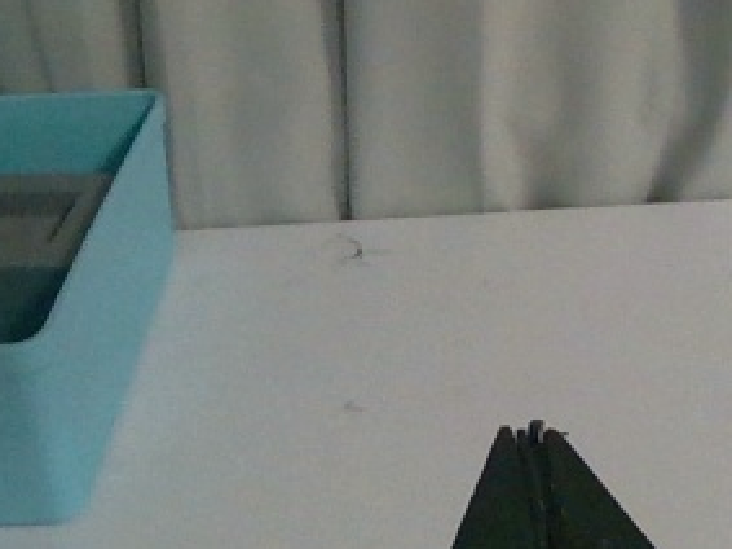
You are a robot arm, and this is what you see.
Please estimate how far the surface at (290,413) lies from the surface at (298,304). They're about 8.7cm apart.
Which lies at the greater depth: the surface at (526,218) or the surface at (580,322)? The surface at (526,218) is deeper.
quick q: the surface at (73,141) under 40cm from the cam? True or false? False
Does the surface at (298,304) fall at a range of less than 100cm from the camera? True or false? True
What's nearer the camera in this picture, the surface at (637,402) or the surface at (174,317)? It looks like the surface at (637,402) is nearer.
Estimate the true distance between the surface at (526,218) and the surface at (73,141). About 27.3cm apart.
